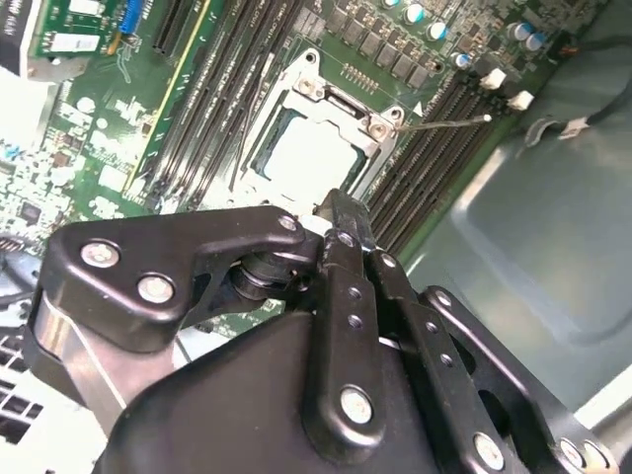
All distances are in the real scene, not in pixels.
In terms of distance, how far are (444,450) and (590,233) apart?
0.132m

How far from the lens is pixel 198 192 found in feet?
0.770

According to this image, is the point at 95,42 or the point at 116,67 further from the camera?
the point at 116,67

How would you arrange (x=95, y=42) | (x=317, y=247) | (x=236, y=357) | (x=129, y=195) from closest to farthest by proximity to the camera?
(x=236, y=357), (x=317, y=247), (x=95, y=42), (x=129, y=195)

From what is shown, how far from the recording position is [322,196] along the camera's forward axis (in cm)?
23.5

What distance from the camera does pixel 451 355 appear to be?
87mm

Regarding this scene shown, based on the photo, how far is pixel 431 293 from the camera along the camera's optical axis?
4.67 inches

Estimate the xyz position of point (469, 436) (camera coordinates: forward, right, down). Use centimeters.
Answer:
(6.6, 2.7, 3.5)

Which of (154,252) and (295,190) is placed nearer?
(154,252)

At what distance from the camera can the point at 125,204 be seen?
24.0cm

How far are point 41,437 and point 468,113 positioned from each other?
0.311 meters

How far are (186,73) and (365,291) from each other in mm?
155

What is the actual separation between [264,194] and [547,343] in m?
0.161

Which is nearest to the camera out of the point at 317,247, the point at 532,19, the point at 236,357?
the point at 236,357

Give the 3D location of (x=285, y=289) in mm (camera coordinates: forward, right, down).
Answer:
(113, -8, 16)

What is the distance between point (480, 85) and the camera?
209 millimetres

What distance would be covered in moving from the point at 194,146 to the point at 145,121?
1.18 inches

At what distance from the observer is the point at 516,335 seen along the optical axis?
162mm

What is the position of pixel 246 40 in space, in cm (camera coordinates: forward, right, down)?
(20.1, -3.5, -10.1)

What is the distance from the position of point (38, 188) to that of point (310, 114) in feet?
0.555

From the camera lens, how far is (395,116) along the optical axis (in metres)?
0.225

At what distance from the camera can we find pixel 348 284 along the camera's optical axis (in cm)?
9.5

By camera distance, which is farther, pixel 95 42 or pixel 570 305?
pixel 95 42
